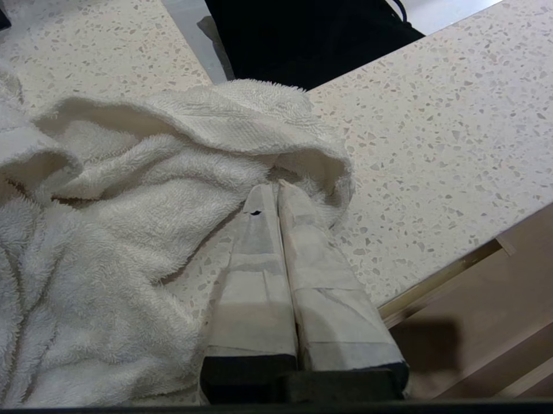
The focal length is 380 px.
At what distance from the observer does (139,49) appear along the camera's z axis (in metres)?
0.237

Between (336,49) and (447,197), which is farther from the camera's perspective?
(336,49)

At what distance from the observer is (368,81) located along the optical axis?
0.790ft

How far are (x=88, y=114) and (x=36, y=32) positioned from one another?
0.410 feet

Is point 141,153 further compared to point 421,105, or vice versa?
point 421,105

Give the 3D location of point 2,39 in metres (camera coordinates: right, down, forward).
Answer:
(-0.183, -0.112, 0.236)

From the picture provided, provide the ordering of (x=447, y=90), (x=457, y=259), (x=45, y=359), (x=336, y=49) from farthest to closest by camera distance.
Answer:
1. (x=336, y=49)
2. (x=447, y=90)
3. (x=457, y=259)
4. (x=45, y=359)

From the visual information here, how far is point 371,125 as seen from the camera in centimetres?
23.0

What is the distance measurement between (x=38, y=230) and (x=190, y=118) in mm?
86

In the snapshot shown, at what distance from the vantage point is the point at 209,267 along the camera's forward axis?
0.626ft

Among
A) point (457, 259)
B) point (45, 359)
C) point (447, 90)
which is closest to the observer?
point (45, 359)

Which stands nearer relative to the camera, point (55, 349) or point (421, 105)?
point (55, 349)

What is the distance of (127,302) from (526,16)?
30.4 centimetres

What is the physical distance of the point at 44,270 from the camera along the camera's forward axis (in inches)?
6.29

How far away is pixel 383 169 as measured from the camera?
0.219 metres

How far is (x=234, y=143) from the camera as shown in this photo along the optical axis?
0.577 feet

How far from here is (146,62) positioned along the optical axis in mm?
233

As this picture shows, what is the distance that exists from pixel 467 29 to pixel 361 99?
9.3cm

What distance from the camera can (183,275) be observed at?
18.9 cm

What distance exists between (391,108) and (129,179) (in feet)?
0.518

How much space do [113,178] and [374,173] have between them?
14.0cm

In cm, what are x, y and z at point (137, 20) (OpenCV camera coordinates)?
(-9.3, -12.4, 24.5)

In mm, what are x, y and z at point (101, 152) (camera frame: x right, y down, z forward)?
(-85, -26, 175)
